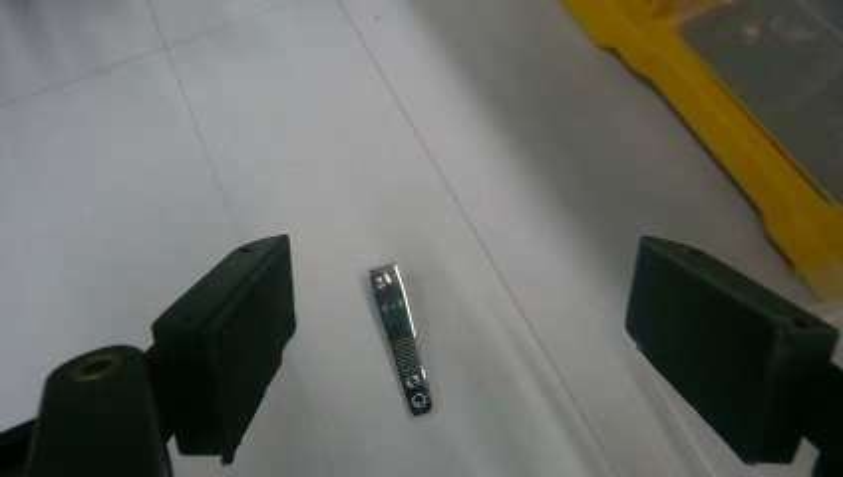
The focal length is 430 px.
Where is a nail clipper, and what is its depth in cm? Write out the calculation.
Pixel: (400, 336)
Endpoints: (382, 267), (423, 413)
Size in pixels = √((423 - 382)² + (413 - 267)²) = 152 px
True size ≈ 5.7 cm
Depth = focal length × true size / size in pixels = 430 × 5.7 / 152 = 16.1 cm
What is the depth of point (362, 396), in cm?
16.6
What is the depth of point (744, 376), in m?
0.068
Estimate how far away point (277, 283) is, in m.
0.086
